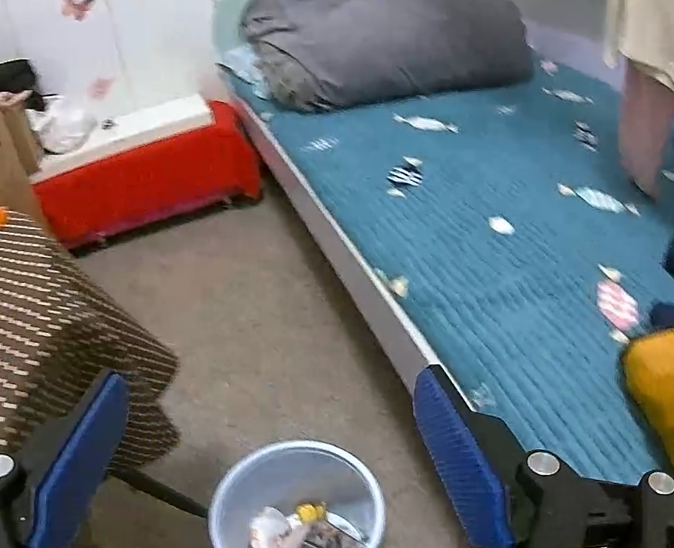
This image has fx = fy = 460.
How far into the scene is the point at column 404, row 227, counting from the camera in meters? -> 0.779 m
Please tell me whether the point at column 289, row 289 or the point at column 418, row 278 is farther from the camera. -> the point at column 289, row 289
The pale blue bin near column 232, row 512 is how far from the camera in meters? -> 0.627 m
Depth estimate for the point at column 199, row 396, please. Report lengths in meters. -> 1.041 m
Based on this photo, what's the distance between the pale blue bin near column 232, row 512 and the point at column 517, row 537 in meters? -> 0.674 m
What depth would a depth sensor at the camera report for the point at column 517, row 537 in meters? -> 0.066 m
Range to the point at column 512, row 265 in meters? -> 0.677 m
Find the distance between the point at column 540, row 203 and the camera. Report lengths in meters. -> 0.802 m
